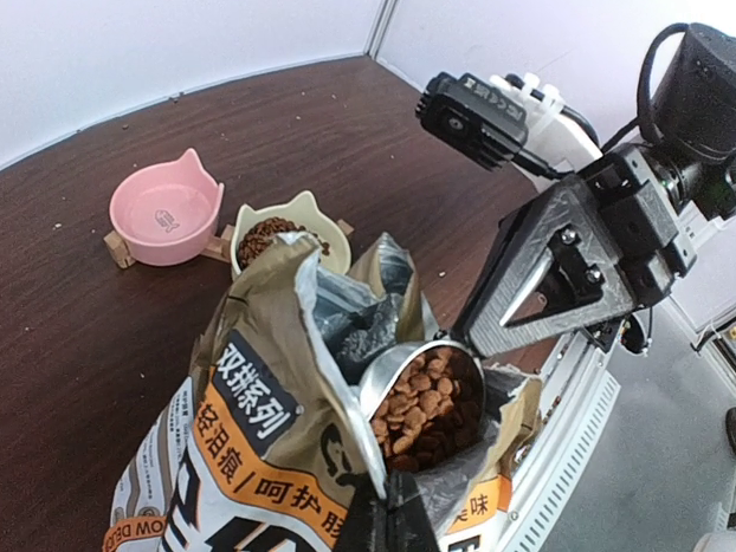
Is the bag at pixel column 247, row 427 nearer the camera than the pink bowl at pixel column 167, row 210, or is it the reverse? the bag
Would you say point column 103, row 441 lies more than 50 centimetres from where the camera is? no
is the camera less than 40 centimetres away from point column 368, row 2 no
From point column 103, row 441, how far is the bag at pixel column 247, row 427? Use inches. 11.5 inches
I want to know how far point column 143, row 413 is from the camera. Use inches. 12.6 inches
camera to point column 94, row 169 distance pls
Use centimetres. 45.7 centimetres
